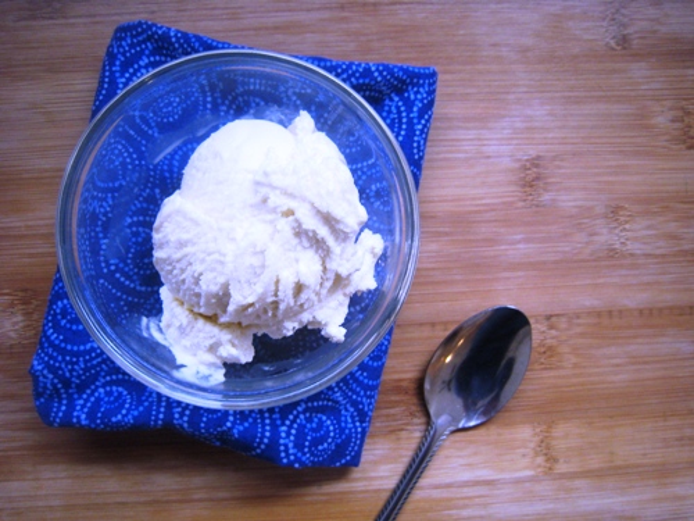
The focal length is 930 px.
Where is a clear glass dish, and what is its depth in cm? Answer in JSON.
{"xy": [154, 170], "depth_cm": 32.0}
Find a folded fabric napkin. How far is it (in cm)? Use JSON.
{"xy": [138, 404], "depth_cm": 31.4}
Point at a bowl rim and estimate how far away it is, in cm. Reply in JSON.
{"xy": [75, 268], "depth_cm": 30.7}
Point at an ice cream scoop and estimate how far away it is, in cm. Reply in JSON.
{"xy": [258, 243], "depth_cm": 28.2}
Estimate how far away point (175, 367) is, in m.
0.308
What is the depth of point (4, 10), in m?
0.327
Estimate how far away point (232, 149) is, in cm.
29.5
